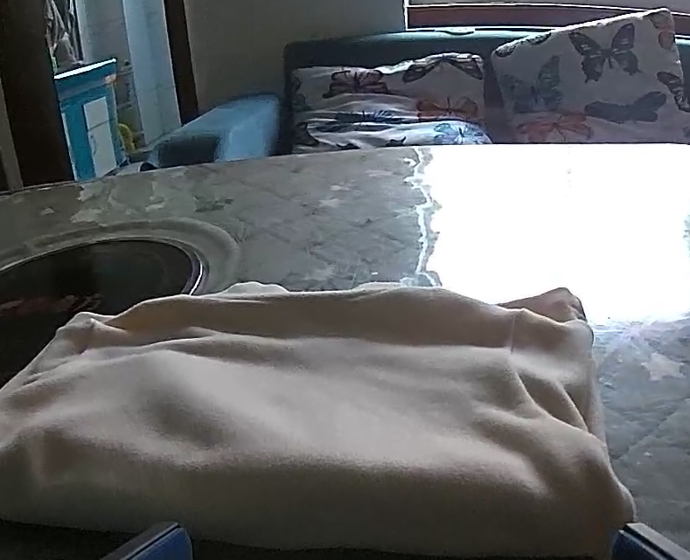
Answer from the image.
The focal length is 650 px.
* **distance from camera to the spot at [573, 193]:** 514 millimetres
* **the spot at [76, 208] distance from lens:** 655 millimetres
* **the spot at [440, 509] distance from lens:** 178 millimetres
* **the spot at [250, 475] depth:** 196 millimetres
* **depth of the spot at [484, 98]:** 2023 millimetres
* **point-to-point distance the spot at [533, 135]–the spot at [250, 475]:** 1883 millimetres
